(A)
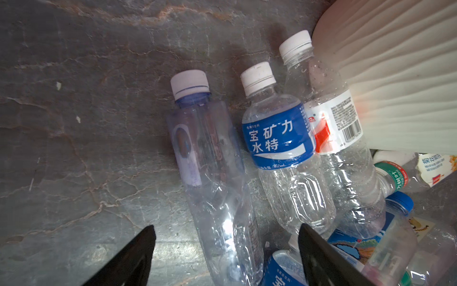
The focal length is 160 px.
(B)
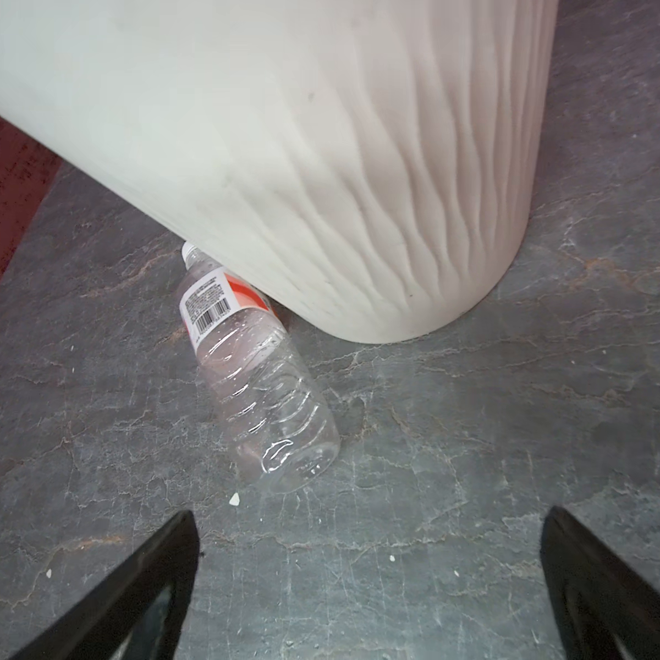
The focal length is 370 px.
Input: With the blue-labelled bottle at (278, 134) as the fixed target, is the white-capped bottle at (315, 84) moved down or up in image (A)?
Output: down
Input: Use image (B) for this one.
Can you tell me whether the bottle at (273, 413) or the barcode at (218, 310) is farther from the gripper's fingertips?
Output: barcode
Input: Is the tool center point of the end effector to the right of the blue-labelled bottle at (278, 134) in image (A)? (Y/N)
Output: N.
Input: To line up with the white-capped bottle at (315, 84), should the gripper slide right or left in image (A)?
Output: right
